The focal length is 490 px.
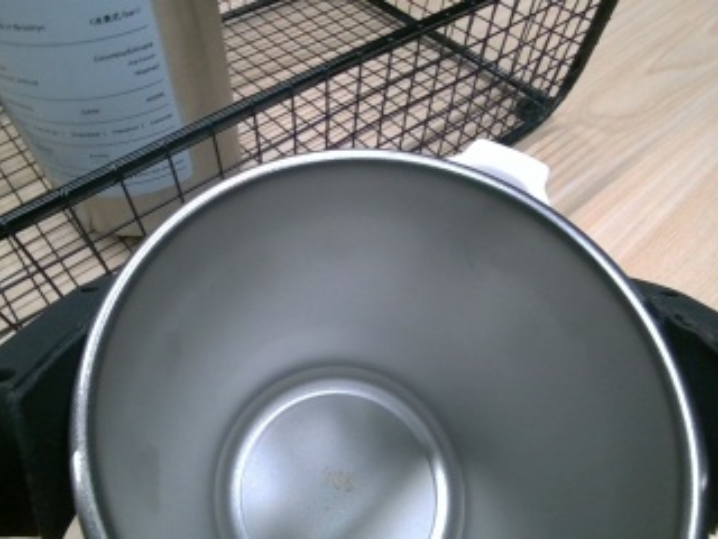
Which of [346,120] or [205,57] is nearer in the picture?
[205,57]

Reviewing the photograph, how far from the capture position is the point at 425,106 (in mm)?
289

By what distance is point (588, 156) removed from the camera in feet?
0.93

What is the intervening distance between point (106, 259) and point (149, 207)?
4.0 cm

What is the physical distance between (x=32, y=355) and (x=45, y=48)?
0.12 metres

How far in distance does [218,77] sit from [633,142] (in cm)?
24.5

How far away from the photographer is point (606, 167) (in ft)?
0.93

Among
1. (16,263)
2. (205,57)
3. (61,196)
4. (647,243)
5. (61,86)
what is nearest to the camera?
(61,196)

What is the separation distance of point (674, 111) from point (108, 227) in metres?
0.34

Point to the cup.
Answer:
(380, 371)

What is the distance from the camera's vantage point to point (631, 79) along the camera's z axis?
1.092 feet

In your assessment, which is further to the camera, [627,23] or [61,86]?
[627,23]

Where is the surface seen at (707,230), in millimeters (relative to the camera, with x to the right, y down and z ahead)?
(183, -21, 268)

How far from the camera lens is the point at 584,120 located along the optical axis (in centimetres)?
30.3

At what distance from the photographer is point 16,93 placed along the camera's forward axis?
0.15 metres

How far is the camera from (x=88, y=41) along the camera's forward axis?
0.444 ft

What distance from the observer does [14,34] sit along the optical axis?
13.0cm

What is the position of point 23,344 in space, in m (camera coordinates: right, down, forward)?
(-0.047, 0.011, 0.064)
